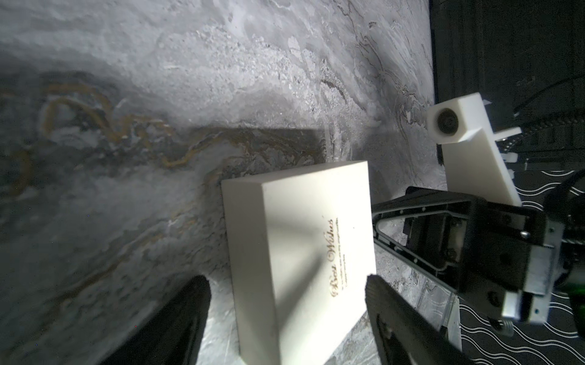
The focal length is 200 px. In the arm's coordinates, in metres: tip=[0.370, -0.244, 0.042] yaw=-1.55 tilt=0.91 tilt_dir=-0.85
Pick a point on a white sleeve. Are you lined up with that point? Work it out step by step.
White sleeve: pixel (300, 227)
Going straight down, the gripper lands at: (288, 288)
Error right in the image ≈ 0.003 m
Error up in the image ≈ 0.027 m
Image right, in the arm's axes = (cos(yaw), sin(yaw)) = (cos(-1.55), sin(-1.55)) = (0.021, -1.000)
Image up, in the arm's axes = (-sin(yaw), cos(yaw)) = (1.000, 0.021)
Move = error right × image right + error up × image up = 0.003 × (0.021, -1.000) + 0.027 × (1.000, 0.021) = (0.027, -0.002) m
New position = tip + move = (0.370, -0.244) + (0.027, -0.002) = (0.397, -0.246) m
Length of the move = √(0.027² + (-0.002)²) = 0.027 m
Lined up (within 0.02 m)? 0.027 ≥ 0.02, so no
